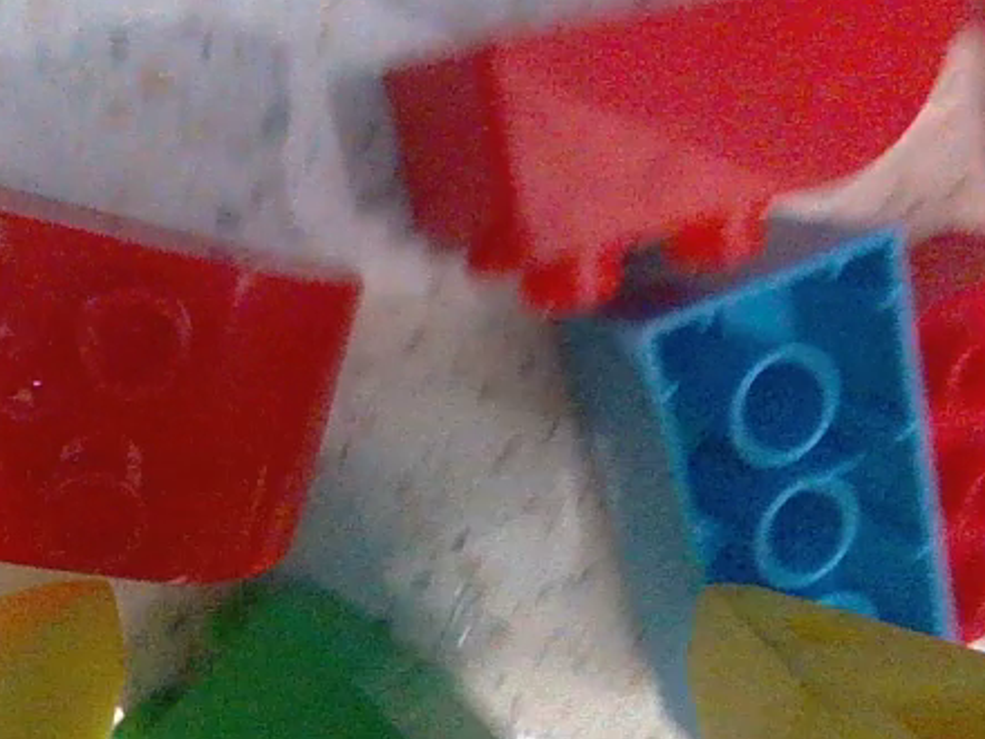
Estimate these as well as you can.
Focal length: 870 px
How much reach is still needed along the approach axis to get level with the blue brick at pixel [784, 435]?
approximately 16 millimeters
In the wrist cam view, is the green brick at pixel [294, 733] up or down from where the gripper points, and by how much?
down by 7 millimeters
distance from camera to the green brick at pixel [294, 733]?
approximately 89 millimeters
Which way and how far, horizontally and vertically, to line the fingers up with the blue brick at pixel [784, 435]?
right by 44 millimeters, up by 14 millimeters
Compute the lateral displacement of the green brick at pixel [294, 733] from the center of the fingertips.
left by 11 millimeters
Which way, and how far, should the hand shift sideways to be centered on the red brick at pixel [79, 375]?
left by 28 millimeters
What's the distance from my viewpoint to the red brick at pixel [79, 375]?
approximately 74 millimeters
